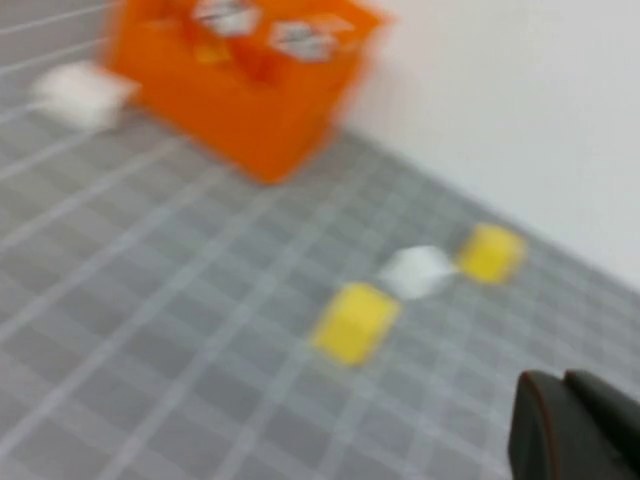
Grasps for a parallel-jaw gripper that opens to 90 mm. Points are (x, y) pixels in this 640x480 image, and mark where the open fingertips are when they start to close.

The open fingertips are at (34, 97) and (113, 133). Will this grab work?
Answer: Yes

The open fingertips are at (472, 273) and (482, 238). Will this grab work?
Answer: Yes

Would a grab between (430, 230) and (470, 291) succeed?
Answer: No

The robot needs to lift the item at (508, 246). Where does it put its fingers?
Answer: [[459, 241], [514, 279]]

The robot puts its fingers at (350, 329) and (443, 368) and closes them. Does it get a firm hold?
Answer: No

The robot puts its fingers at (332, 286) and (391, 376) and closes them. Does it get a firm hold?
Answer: Yes

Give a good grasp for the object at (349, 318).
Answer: [[316, 309], [384, 354]]

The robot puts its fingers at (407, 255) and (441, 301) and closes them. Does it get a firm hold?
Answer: Yes

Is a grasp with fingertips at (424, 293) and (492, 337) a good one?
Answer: No

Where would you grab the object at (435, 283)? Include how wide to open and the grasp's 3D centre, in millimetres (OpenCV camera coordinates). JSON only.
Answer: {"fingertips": [[385, 255], [448, 297]], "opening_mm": 63, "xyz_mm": [83, 19, 505]}

